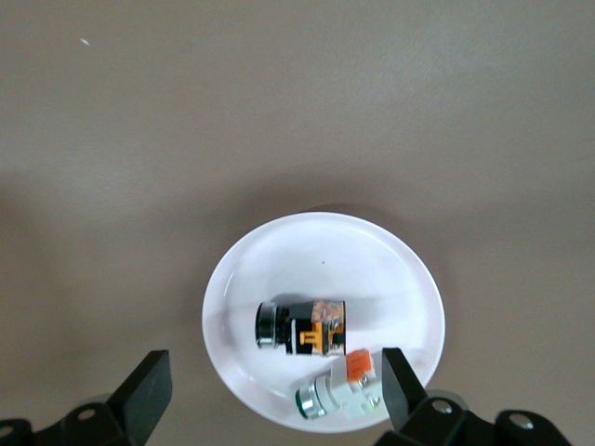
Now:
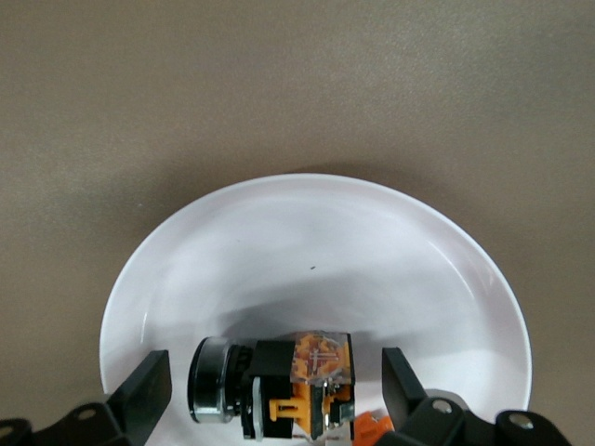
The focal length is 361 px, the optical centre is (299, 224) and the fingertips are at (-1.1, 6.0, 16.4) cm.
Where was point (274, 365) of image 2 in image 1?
[302, 314]
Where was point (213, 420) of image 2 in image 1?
[269, 347]
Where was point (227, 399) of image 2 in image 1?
[276, 334]
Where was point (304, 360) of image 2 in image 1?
[318, 313]
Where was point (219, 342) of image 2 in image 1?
[270, 305]
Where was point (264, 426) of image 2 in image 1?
[297, 347]
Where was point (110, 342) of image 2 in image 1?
[207, 306]
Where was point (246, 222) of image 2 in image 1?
[285, 237]
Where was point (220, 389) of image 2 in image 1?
[273, 329]
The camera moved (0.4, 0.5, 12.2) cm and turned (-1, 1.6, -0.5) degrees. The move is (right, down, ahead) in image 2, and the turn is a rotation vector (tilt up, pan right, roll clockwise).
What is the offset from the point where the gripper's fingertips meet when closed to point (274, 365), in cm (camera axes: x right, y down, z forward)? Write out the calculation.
Same point in image 1: (302, 314)
Lens distortion: small
Corrected for the turn = (302, 314) rotated by (1, -1.6, 0.5) degrees = (291, 307)
Shift in y = 307 - 365 = -58 px
Pixels from centre = 307 - 224 = 83 px
Depth = (focal length * move down - pixels from centre * move ahead) / shift = (361 * 0.5 - 83 * 12.2) / (-58) = (180.5 - 1012.6) / (-58) = -832.1 / (-58) = 14.3 cm
Right of the camera = (x - centre x) * depth / focal length = (274 - 299) * 14.3 / 361 = -1.0 cm
Down from the camera = (y - centre y) * depth / focal length = (365 - 224) * 14.3 / 361 = 5.6 cm
Offset = (right, down, depth) - fingertips = (-1.0, 5.6, 14.3) - (-1.1, 6.0, 16.4) = (0.1, -0.4, -2.1) cm
Between the fingers? yes
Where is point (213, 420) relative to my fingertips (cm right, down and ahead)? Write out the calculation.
Same point in image 1: (269, 347)
Lens distortion: small
Corrected for the turn = (269, 347) rotated by (1, -1.6, 0.5) degrees = (258, 340)
Shift in y = 340 - 420 = -80 px
Pixels from centre = 340 - 224 = 116 px
Depth = (focal length * move down - pixels from centre * move ahead) / shift = (361 * 0.5 - 116 * 12.2) / (-80) = (180.5 - 1415.2) / (-80) = -1234.7 / (-80) = 15.4 cm
Right of the camera = (x - centre x) * depth / focal length = (213 - 299) * 15.4 / 361 = -3.7 cm
Down from the camera = (y - centre y) * depth / focal length = (420 - 224) * 15.4 / 361 = 8.4 cm
Offset = (right, down, depth) - fingertips = (-3.7, 8.4, 15.4) - (-1.1, 6.0, 16.4) = (-2.6, 2.4, -1.0) cm
Between the fingers? no
